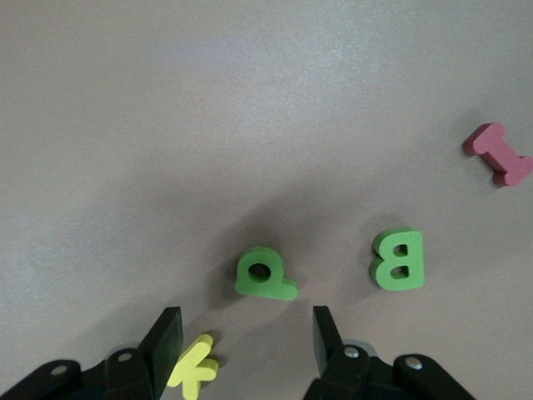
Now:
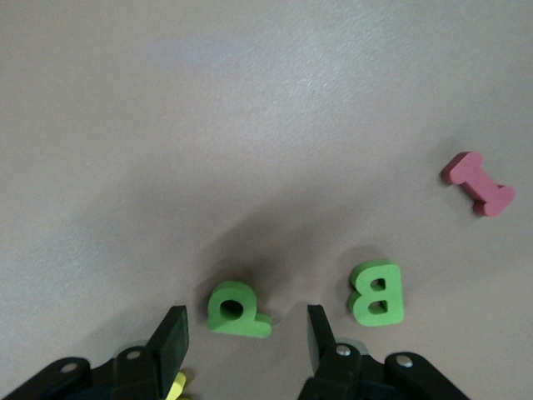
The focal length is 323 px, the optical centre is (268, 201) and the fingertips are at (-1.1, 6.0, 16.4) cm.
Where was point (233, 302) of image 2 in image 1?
[261, 266]
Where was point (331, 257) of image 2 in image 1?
[354, 227]
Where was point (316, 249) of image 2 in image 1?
[338, 221]
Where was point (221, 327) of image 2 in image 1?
[249, 289]
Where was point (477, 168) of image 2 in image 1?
[499, 139]
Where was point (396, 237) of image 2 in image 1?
[418, 205]
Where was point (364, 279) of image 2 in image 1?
[387, 245]
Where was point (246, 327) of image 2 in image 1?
[273, 289]
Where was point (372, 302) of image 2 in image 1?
[394, 267]
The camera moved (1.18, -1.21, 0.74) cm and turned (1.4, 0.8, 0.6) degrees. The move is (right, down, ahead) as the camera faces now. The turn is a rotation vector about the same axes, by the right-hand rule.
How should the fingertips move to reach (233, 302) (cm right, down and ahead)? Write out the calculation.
Match in image 1: (261, 266)
Lens distortion: small
With the camera's turn undone = (261, 266) rotated by (-1.4, -0.8, -0.6) degrees = (257, 274)
Disparity in y = 274 − 302 = -28 px
Pixels from centre = 274 − 201 = 73 px
Depth = (focal length × move down − pixels from centre × move ahead) ÷ disparity = (323 × (-1.21) − 73 × 0.74) ÷ (-28) = (-390.83 − 54.02) ÷ (-28) = -444.85 ÷ (-28) = 15.9 cm
Right of the camera = (x − centre x) × depth ÷ focal length = (233 − 268) × 15.9 ÷ 323 = -1.7 cm
Down from the camera = (y − centre y) × depth ÷ focal length = (302 − 201) × 15.9 ÷ 323 = 5.0 cm
Offset = (right, down, depth) − fingertips = (-1.7, 5.0, 15.9) − (-1.1, 6.0, 16.4) = (-0.6, -1.0, -0.5) cm
Would closing now pinch that exact spot? maybe
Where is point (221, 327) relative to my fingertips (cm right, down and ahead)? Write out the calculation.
Match in image 1: (249, 289)
Lens distortion: small
With the camera's turn undone = (249, 289) rotated by (-1.4, -0.8, -0.6) degrees = (245, 298)
Disparity in y = 298 − 327 = -29 px
Pixels from centre = 298 − 201 = 97 px
Depth = (focal length × move down − pixels from centre × move ahead) ÷ disparity = (323 × (-1.21) − 97 × 0.74) ÷ (-29) = (-390.83 − 71.78) ÷ (-29) = -462.61 ÷ (-29) = 16.0 cm
Right of the camera = (x − centre x) × depth ÷ focal length = (221 − 268) × 16.0 ÷ 323 = -2.3 cm
Down from the camera = (y − centre y) × depth ÷ focal length = (327 − 201) × 16.0 ÷ 323 = 6.2 cm
Offset = (right, down, depth) − fingertips = (-2.3, 6.2, 16.0) − (-1.1, 6.0, 16.4) = (-1.2, 0.2, -0.4) cm
Would closing now pinch that exact spot? yes
